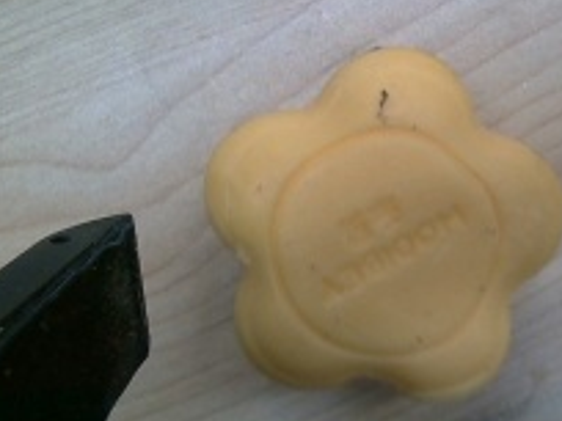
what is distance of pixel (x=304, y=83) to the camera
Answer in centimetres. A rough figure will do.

13 centimetres

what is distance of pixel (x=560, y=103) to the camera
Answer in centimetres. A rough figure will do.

12 centimetres

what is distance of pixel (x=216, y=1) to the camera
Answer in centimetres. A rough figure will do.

13 centimetres

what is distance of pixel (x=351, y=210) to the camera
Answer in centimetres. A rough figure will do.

10 centimetres

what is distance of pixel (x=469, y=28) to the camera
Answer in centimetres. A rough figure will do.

12 centimetres

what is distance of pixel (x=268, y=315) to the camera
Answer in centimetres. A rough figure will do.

10 centimetres

